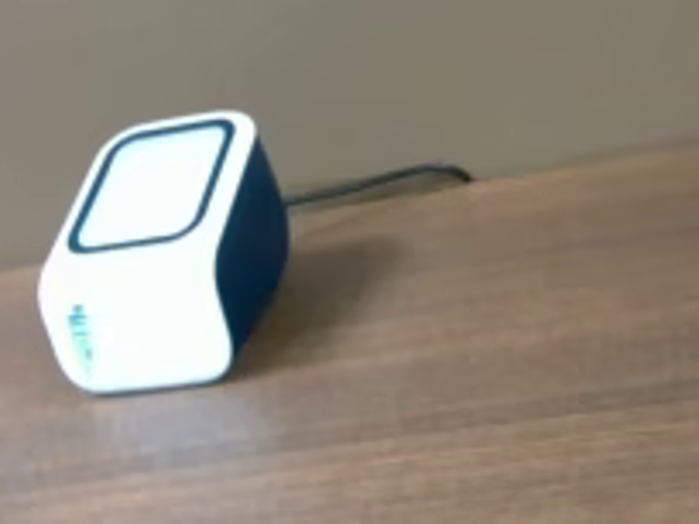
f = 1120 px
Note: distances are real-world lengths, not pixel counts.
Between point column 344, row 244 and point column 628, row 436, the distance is 0.254 m.
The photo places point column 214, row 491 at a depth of 0.452 m.
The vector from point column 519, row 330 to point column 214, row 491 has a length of 0.140 m.
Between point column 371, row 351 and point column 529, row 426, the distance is 0.107 m.
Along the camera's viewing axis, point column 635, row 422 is 0.397 m out.
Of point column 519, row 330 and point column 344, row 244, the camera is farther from point column 344, row 244.
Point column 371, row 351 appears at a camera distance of 0.505 m.
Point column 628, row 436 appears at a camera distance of 0.392 m.
